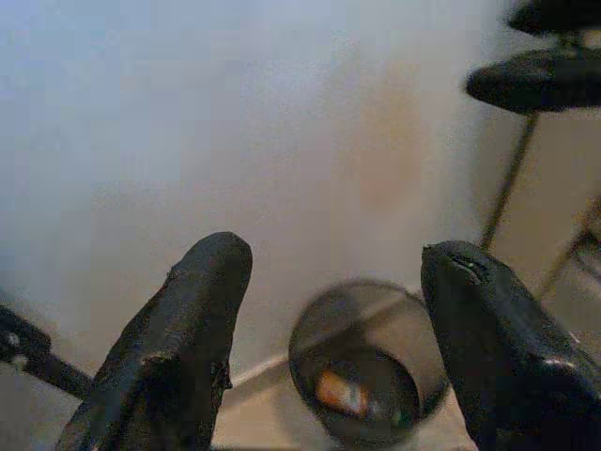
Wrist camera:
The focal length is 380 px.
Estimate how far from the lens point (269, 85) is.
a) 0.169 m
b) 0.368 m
b) 0.368 m
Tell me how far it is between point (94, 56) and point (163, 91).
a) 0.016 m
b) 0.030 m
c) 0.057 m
c) 0.057 m
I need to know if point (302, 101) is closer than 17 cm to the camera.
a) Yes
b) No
b) No
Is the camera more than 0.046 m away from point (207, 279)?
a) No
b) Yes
b) Yes
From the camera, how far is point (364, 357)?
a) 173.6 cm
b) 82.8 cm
b) 82.8 cm
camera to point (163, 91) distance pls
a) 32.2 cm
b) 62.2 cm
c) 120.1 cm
a) 32.2 cm
